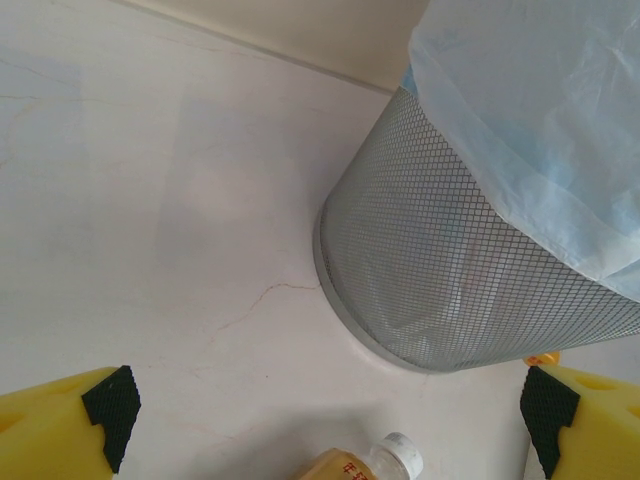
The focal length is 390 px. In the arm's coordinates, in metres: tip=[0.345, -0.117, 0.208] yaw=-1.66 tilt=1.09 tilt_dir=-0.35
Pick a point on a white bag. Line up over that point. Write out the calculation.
White bag: at (527, 84)
Going straight down, the gripper lands at: (190, 454)
Offset right in the image ≈ 0.059 m
Offset up in the image ≈ 0.097 m
Image right, in the arm's axes = (cos(yaw), sin(yaw)) = (cos(-1.66), sin(-1.66)) = (-0.089, -0.996)
Image up, in the arm's axes = (-sin(yaw), cos(yaw)) = (0.996, -0.089)
Move = offset right × image right + offset up × image up = 0.059 × (-0.089, -0.996) + 0.097 × (0.996, -0.089) = (0.091, -0.067) m
New position = tip + move = (0.345, -0.117) + (0.091, -0.067) = (0.436, -0.184) m
Length of the move = √(0.091² + (-0.067)²) = 0.113 m
Lined up to begin with (within 0.02 m)? 0.113 ≥ 0.02, so no
